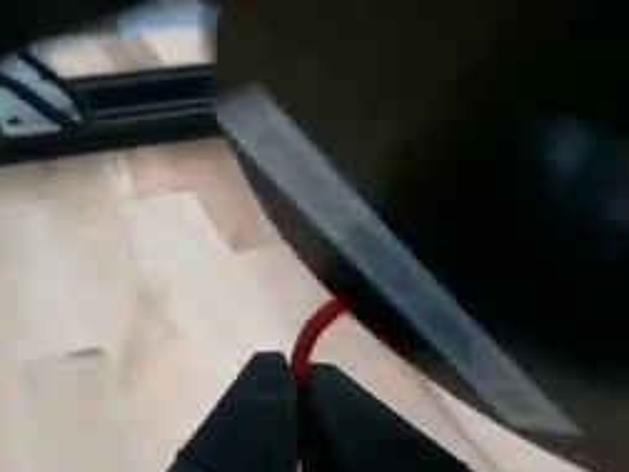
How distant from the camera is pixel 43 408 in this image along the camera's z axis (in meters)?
0.33

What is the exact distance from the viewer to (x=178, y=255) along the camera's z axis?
0.43m

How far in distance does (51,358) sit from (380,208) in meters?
0.32

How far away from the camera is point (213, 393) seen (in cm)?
35.4

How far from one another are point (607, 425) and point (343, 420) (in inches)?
1.05

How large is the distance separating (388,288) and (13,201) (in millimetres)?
414

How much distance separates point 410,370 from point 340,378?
0.29 m

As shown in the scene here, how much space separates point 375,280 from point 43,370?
0.995 ft

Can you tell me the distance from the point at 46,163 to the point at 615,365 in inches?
18.37

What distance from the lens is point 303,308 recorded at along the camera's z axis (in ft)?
1.35

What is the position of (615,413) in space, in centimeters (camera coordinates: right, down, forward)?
(2.5, 1.5, 7.0)

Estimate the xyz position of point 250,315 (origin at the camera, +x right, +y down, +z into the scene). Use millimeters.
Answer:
(-33, 40, 400)

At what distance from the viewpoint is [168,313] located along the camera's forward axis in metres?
0.39

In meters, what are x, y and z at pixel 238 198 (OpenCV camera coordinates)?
(-0.047, -0.022, 0.485)

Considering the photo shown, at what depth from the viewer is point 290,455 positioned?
0.08 m

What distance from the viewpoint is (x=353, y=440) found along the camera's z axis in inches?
3.22

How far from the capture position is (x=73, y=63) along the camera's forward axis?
1.934 feet

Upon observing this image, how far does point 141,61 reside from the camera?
1.998ft
